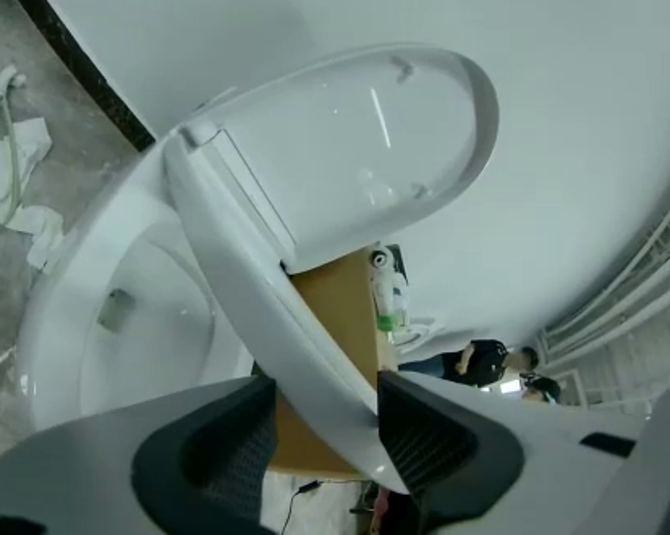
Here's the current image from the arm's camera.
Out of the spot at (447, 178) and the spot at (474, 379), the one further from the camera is the spot at (474, 379).
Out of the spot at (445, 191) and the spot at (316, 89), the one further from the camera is the spot at (445, 191).
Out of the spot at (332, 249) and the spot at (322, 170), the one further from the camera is the spot at (332, 249).
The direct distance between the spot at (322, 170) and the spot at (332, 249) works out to 18.5cm.
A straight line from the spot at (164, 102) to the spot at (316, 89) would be 52.7cm long.
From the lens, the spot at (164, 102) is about 52.2cm away.
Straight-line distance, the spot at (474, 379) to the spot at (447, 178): 220.1cm.
